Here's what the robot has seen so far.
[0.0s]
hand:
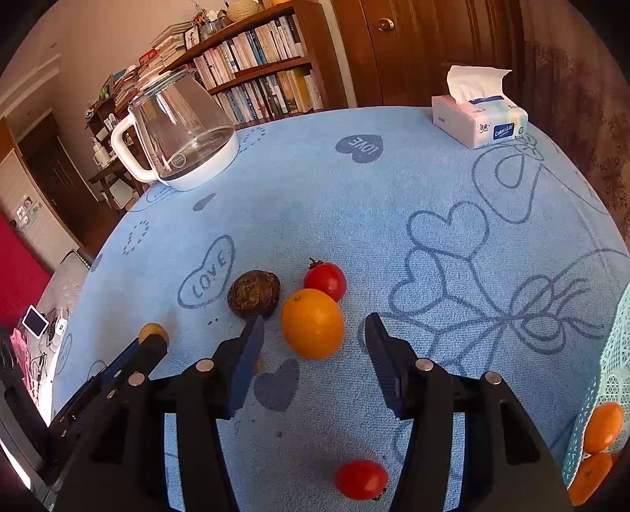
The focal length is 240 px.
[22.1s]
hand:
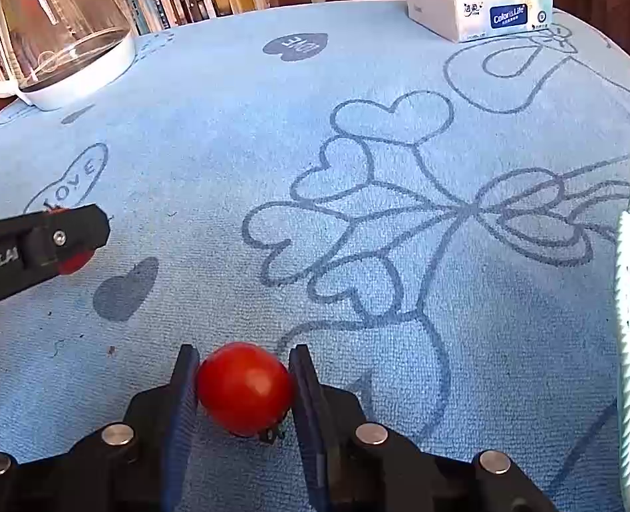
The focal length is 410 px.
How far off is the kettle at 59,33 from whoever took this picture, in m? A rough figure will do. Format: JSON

{"answer_m": 0.33}

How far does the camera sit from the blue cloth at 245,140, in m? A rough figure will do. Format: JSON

{"answer_m": 0.24}

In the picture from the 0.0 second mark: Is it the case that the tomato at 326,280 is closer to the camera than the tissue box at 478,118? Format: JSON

{"answer": true}

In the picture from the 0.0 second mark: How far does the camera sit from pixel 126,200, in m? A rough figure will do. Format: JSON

{"answer_m": 2.16}

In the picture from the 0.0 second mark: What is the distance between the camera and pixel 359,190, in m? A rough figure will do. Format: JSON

{"answer_m": 0.23}

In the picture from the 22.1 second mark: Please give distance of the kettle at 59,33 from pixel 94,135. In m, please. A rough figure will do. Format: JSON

{"answer_m": 0.17}

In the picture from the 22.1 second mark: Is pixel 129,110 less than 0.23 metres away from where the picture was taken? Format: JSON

{"answer": false}

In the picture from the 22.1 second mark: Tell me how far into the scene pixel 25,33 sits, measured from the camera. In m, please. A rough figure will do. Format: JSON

{"answer_m": 0.31}

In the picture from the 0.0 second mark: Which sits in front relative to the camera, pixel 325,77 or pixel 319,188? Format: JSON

{"answer": "pixel 319,188"}

